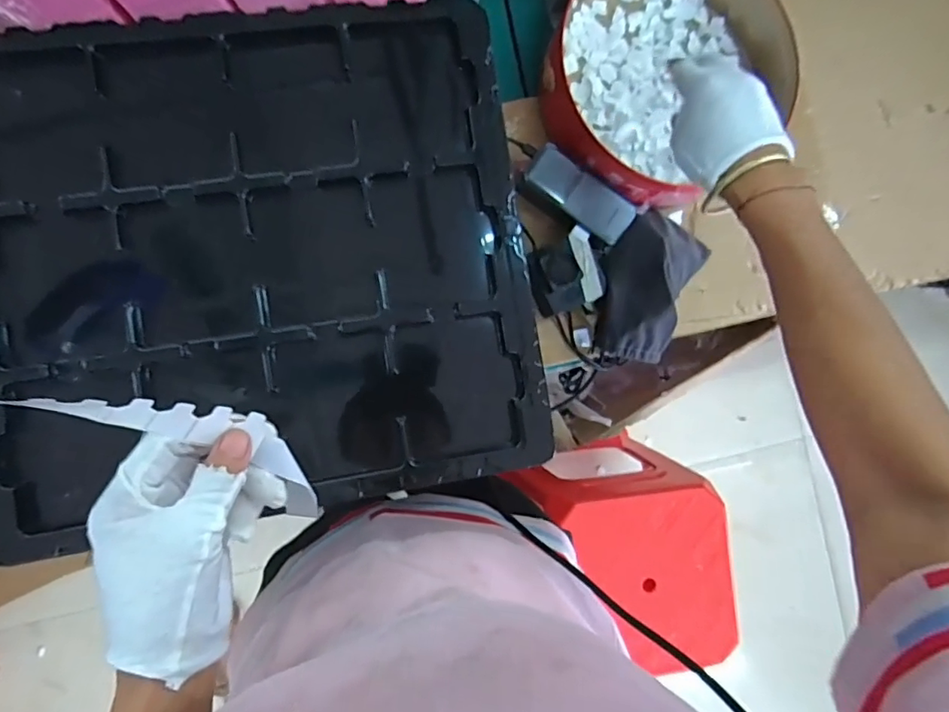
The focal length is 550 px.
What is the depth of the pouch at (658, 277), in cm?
62.2
